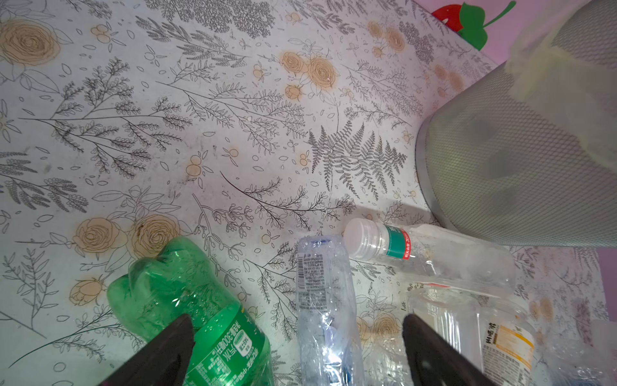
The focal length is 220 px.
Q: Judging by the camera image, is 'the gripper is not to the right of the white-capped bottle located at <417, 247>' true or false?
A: True
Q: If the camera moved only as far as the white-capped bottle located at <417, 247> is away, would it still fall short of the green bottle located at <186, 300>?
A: No
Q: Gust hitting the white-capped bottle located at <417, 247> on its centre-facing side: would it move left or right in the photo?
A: Right
